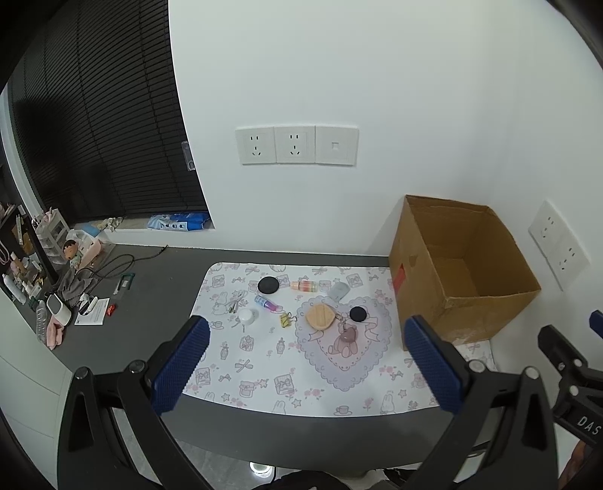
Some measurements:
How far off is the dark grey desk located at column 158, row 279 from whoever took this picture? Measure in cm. About 61.0 centimetres.
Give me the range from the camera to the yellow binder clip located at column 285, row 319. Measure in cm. Looks like 52.1 centimetres.
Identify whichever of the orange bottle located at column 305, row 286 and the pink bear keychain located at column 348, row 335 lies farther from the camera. It would be the orange bottle.
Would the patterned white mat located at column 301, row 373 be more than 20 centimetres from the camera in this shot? Yes.
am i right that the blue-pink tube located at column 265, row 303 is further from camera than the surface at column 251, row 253 No.
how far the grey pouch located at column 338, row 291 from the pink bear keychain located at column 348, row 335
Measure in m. My estimate is 0.117 metres.
